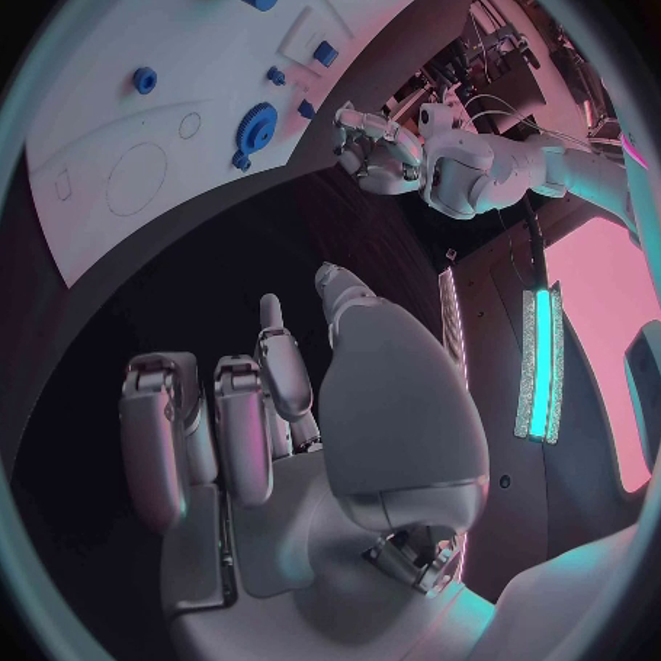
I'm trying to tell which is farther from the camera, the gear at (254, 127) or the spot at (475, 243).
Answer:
The spot at (475, 243).
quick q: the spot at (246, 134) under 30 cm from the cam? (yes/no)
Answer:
Yes.
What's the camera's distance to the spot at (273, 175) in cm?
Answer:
Approximately 40.8 cm.
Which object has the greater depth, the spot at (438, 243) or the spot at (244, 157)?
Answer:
The spot at (438, 243).
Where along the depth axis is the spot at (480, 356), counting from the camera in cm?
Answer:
Approximately 147.4 cm.
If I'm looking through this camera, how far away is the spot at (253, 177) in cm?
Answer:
Approximately 34.6 cm.
